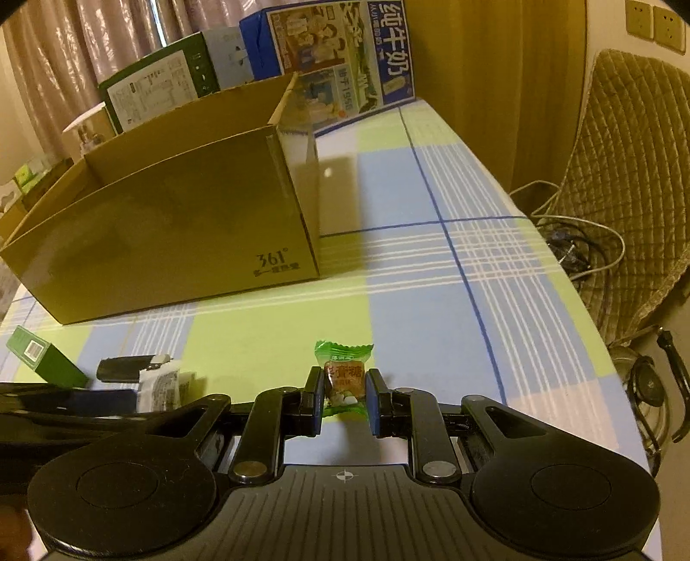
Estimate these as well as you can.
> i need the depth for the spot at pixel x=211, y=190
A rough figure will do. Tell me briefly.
Looks like 7 inches.
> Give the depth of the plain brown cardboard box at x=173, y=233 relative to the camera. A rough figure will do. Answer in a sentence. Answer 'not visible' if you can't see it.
The plain brown cardboard box at x=173, y=233 sits about 8 inches away.
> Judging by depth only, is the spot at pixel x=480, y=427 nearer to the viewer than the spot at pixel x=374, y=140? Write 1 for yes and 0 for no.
1
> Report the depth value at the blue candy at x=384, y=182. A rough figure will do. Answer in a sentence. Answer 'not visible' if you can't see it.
not visible
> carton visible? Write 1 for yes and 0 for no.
1
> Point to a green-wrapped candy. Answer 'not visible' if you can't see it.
x=344, y=378
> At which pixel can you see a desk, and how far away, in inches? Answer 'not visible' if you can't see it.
x=431, y=302, 9 inches
